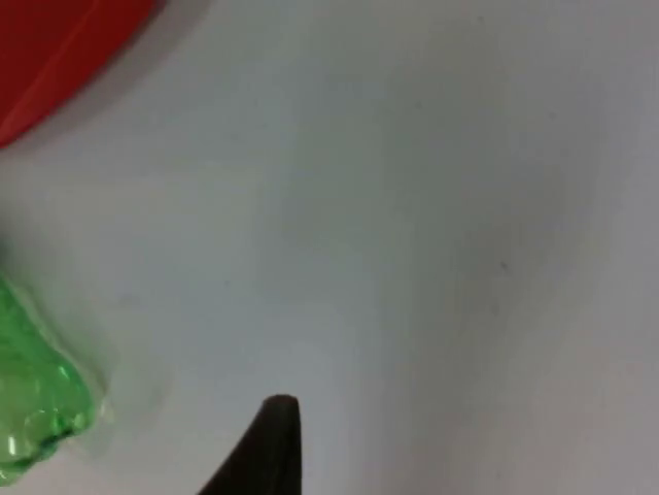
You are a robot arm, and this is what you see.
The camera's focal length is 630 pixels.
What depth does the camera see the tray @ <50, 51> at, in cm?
34.7 centimetres

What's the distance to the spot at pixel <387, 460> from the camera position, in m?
0.344 metres

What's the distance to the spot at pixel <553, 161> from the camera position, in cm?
35.3 centimetres

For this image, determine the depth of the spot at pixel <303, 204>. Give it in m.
0.351 metres

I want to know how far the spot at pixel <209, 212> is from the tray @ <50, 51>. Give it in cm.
12.3 centimetres

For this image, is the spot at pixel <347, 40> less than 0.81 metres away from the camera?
Yes

